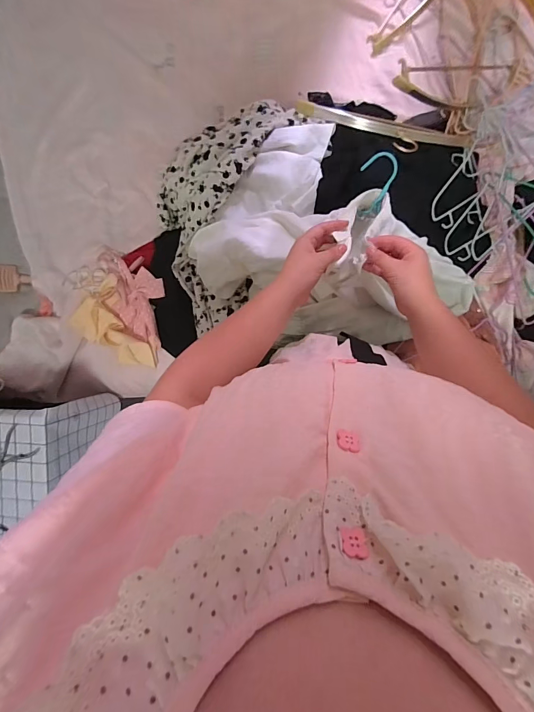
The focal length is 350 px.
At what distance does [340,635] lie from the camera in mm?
163

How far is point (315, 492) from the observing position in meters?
0.203

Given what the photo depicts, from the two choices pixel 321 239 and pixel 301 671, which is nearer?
pixel 301 671

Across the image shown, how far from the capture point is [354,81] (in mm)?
820

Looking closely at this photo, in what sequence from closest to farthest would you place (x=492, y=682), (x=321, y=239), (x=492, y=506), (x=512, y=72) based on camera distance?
(x=492, y=682), (x=492, y=506), (x=321, y=239), (x=512, y=72)

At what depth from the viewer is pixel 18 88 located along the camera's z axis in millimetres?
853

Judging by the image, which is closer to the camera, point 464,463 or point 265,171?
point 464,463

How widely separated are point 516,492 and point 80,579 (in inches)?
9.22

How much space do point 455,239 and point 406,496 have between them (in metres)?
0.663

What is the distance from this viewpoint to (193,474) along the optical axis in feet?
0.686

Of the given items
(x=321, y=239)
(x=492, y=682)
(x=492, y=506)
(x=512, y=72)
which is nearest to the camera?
(x=492, y=682)

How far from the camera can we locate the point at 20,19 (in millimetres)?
837

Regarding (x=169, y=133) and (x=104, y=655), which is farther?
(x=169, y=133)

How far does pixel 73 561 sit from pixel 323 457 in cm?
14.4

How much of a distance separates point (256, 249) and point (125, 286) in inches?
17.88

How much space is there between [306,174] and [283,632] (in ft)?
2.143

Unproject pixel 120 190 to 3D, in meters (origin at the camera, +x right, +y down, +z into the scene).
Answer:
(-0.385, -0.433, 0.915)

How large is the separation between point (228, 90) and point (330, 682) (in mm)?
1069

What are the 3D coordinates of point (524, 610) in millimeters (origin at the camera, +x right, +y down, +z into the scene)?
(112, 111, 152)

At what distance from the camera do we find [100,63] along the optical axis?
0.855m

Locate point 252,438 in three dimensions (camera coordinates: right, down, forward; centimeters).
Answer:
(-1.0, 5.4, 22.8)

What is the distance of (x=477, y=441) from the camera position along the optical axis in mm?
223

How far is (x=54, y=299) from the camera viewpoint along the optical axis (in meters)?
0.929
